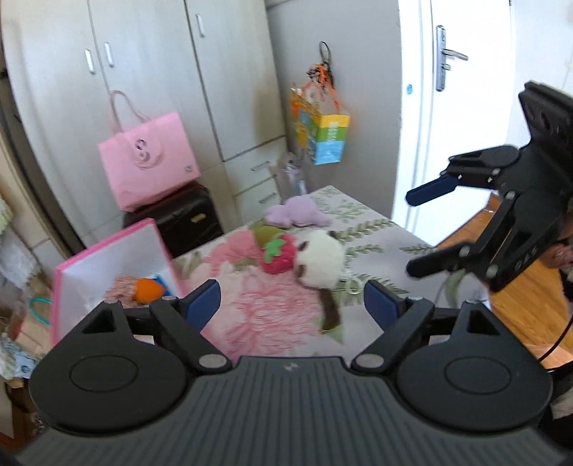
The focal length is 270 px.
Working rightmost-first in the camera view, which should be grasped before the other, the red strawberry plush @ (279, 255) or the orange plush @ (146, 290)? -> the red strawberry plush
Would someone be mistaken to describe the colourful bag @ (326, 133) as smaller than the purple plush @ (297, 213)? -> yes
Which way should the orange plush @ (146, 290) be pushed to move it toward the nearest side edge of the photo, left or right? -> left
